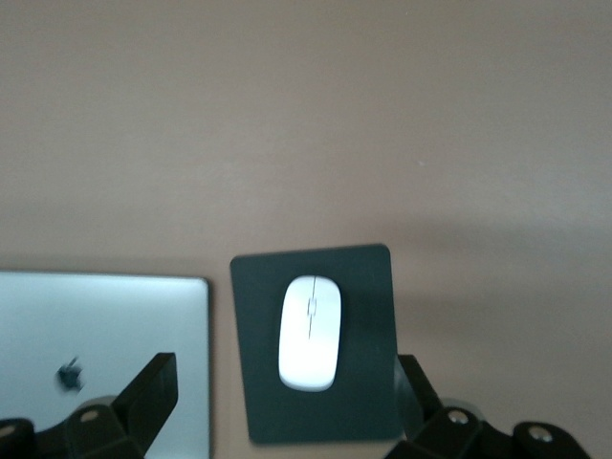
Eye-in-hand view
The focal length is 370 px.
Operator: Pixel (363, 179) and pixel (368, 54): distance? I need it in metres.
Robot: 0.121
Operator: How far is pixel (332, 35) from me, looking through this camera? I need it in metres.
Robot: 0.359
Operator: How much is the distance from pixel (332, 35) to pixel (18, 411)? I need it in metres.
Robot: 0.509
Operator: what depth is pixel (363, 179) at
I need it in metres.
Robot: 0.366
